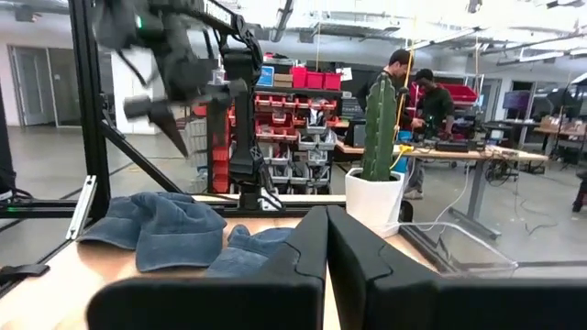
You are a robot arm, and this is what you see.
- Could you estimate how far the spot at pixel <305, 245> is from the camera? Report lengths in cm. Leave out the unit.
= 7
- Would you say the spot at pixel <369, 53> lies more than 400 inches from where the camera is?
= no
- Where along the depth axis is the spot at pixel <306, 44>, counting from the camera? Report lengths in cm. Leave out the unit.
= 535
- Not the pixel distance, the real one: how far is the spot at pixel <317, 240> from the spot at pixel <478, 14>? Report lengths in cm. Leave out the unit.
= 598
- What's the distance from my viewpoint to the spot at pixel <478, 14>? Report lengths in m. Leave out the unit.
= 4.68
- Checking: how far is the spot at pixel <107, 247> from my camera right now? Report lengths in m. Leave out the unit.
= 0.59
